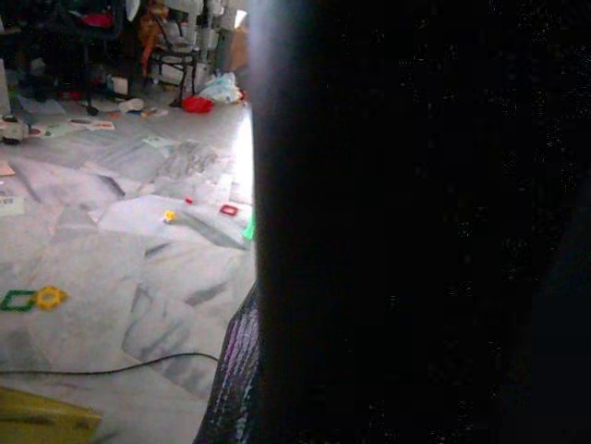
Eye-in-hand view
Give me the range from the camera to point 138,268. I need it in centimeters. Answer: Close to 122.9 cm.
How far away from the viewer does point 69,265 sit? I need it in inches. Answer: That's 46.2 in.
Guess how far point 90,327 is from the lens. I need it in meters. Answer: It's about 1.006 m away.
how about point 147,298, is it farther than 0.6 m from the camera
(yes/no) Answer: yes
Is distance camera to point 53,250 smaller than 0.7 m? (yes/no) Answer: no
